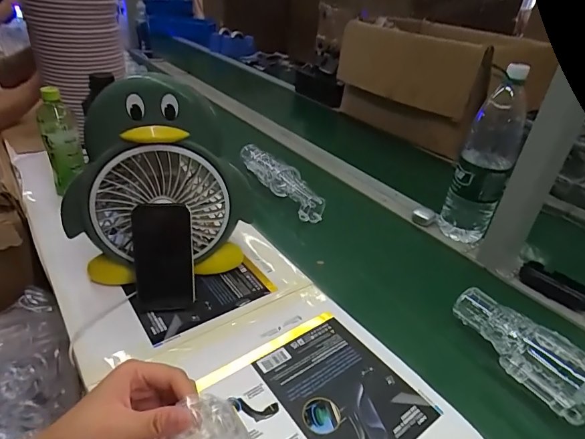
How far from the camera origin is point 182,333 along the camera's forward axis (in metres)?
0.519

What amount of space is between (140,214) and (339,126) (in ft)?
3.855

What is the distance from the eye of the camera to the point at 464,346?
2.072ft

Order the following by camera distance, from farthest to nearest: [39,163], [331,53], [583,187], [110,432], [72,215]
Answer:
[331,53] → [39,163] → [583,187] → [72,215] → [110,432]

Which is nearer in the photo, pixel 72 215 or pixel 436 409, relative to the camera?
pixel 436 409

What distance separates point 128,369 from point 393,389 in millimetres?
316

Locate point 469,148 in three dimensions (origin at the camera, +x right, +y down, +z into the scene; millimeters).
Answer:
(327, -131, 719)

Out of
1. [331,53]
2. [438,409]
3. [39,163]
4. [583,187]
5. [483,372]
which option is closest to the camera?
[438,409]

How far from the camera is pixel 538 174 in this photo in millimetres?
593

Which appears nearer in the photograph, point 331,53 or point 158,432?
point 158,432

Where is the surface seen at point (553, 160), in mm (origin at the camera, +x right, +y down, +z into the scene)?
(395, -90, 590)

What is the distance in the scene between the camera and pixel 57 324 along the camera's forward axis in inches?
25.70

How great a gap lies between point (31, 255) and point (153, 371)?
0.540 metres

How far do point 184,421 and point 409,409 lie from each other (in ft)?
0.940

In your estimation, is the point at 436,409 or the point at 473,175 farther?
the point at 473,175

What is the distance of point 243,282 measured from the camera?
621 millimetres

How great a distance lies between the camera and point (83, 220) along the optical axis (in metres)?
0.533

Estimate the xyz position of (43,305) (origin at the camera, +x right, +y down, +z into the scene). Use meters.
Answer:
(-0.408, 0.141, 0.638)

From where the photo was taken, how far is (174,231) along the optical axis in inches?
22.28

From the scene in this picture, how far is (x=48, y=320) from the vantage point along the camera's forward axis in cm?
65.4

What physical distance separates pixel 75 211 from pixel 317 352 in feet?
1.231

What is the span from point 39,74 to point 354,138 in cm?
110.0

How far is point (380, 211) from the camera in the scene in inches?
33.75
